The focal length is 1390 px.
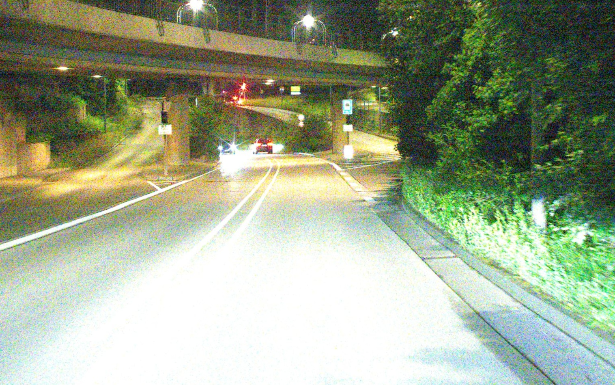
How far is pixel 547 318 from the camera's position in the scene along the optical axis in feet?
42.7

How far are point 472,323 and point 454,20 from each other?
15.7m

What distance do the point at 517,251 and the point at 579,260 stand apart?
1969 millimetres

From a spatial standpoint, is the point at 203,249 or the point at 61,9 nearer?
the point at 203,249

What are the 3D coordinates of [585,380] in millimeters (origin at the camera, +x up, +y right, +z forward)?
(-1286, 1913, 9562)

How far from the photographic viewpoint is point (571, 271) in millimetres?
14107

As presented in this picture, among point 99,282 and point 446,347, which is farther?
point 99,282

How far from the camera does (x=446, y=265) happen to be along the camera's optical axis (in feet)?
62.8

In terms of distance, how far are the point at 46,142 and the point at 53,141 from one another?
2.23 meters

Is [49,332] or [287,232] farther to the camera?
[287,232]

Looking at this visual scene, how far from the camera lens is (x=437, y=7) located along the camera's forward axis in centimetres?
2763

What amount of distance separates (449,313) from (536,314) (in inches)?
33.1

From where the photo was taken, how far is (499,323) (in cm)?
1270

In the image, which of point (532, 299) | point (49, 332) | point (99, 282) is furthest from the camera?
point (99, 282)

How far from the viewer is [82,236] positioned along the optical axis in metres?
24.7

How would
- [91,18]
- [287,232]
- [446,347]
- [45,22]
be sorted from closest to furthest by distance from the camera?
[446,347]
[287,232]
[45,22]
[91,18]

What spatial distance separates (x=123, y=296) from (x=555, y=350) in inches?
224

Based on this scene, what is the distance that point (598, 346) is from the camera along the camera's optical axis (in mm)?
10882

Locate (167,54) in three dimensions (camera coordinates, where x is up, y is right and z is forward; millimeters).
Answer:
(6503, -6656, 66135)

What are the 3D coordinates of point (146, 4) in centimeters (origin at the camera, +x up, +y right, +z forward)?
(785, -679, 5851)

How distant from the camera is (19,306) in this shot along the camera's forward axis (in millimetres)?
14083

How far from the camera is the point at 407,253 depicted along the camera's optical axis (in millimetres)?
21254

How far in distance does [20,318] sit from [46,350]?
2.21 metres
